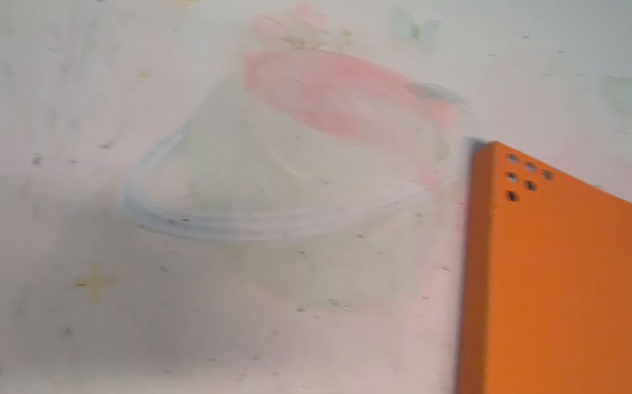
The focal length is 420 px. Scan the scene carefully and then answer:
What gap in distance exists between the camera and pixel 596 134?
16.00 inches

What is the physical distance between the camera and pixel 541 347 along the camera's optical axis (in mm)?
267

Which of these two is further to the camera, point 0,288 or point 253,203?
point 253,203

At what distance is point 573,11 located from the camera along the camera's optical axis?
474 millimetres

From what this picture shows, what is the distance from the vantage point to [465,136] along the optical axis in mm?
357

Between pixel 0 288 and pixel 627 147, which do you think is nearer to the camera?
pixel 0 288

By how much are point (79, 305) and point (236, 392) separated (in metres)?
0.10

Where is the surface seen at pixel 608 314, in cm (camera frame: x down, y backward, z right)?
(7.3, -29.5, 18.6)

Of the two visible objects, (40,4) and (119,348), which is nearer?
(119,348)

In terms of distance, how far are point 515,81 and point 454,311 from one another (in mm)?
215

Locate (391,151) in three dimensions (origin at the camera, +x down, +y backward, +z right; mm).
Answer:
(-29, -327, 53)

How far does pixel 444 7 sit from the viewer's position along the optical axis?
417 mm

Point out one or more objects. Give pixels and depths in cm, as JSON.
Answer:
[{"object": "folder", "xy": [616, 359], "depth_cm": 28.3}]

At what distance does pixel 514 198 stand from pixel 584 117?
0.15 metres

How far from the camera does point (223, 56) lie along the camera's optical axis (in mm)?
316

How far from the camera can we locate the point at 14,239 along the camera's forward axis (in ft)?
0.71

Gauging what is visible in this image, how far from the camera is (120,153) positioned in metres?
0.26

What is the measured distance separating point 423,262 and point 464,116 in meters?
0.13
